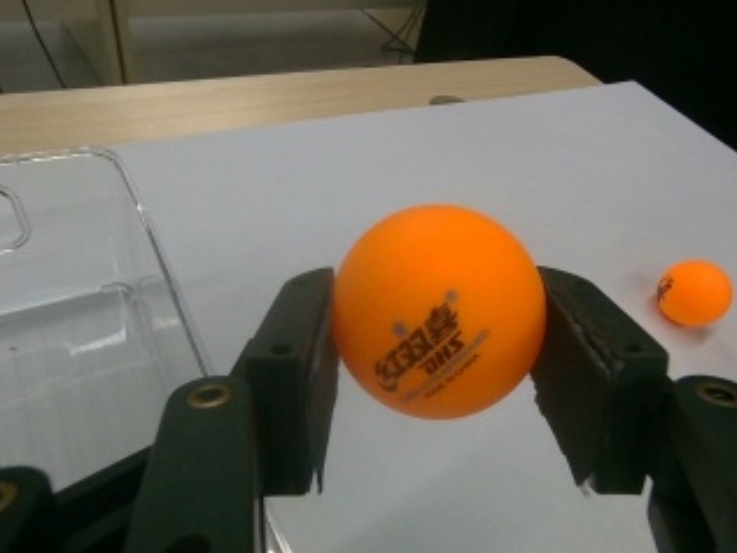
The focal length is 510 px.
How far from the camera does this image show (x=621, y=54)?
3.429 feet

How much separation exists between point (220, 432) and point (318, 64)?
2061 mm

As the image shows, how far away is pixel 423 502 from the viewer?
20.5 cm

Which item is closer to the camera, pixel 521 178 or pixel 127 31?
pixel 521 178

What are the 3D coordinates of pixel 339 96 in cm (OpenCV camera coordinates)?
(-2.6, -15.9, 45.0)

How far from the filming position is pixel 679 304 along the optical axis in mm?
292

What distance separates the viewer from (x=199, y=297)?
0.815 feet

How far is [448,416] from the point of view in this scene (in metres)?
0.08

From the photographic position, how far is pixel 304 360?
0.07 metres

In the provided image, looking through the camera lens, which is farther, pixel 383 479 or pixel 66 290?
pixel 66 290

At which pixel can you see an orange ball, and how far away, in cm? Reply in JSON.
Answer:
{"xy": [434, 311], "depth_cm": 6.8}

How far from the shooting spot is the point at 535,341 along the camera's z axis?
77 millimetres

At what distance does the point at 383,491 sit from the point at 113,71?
152.7cm

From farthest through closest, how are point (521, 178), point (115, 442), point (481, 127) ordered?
1. point (481, 127)
2. point (521, 178)
3. point (115, 442)

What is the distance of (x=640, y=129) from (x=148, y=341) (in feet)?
1.58

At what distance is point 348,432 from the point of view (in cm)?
21.8

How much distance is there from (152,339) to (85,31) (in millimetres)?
1653

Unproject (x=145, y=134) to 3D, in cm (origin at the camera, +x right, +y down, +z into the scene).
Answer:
(-15.6, -10.0, 35.8)
